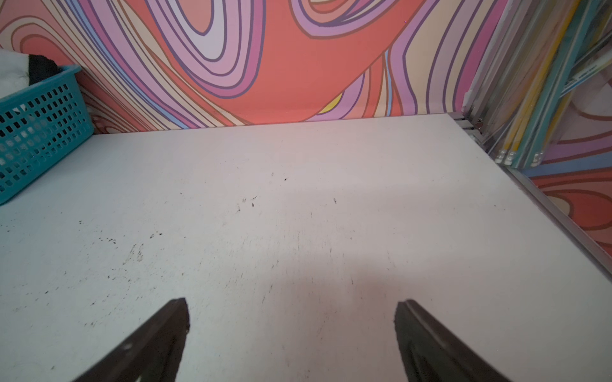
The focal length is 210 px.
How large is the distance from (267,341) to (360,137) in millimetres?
286

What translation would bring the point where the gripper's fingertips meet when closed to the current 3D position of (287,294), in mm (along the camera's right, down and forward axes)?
(-11, 32, 89)

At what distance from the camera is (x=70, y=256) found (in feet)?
0.73

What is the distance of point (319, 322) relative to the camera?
0.17 metres

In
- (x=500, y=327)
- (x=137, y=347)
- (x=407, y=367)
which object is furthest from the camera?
(x=500, y=327)

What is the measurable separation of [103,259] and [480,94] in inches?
22.30

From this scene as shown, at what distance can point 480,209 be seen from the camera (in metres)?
0.23

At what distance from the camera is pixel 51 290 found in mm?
197

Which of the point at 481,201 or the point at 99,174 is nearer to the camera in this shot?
the point at 481,201

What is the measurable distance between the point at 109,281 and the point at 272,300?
6.16 inches

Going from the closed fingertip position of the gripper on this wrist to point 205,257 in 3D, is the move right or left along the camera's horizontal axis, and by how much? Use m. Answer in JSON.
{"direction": "left", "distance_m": 0.095}

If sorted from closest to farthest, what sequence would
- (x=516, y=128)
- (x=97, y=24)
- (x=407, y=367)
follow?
(x=407, y=367) < (x=516, y=128) < (x=97, y=24)

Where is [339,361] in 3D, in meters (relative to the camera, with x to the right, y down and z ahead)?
(0.028, 0.111, 0.149)

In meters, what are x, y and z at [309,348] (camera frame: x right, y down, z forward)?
(0.007, 0.107, 0.155)

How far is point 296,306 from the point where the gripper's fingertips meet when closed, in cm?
9.0

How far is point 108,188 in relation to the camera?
30.0 cm

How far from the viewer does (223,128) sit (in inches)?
15.64

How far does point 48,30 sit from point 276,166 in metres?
0.45

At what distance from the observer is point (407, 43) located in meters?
0.35

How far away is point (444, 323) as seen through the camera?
0.16m

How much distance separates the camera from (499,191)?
0.24m

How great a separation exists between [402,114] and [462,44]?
126 millimetres

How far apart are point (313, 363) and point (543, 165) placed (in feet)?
1.21

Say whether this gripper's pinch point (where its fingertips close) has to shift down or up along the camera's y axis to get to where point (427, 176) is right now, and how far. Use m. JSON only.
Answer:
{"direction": "up", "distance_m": 0.067}

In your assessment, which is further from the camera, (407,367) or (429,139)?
(429,139)

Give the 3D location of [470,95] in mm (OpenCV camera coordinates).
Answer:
(307, -159, 384)

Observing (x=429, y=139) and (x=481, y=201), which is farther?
(x=429, y=139)
